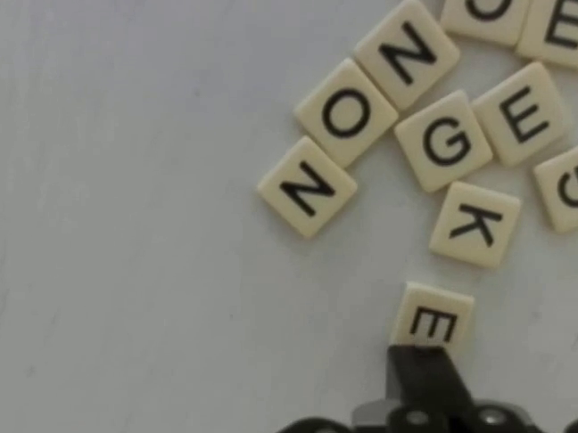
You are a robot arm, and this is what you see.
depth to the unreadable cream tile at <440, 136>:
16.0 centimeters
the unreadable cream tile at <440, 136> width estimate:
1.9 centimeters
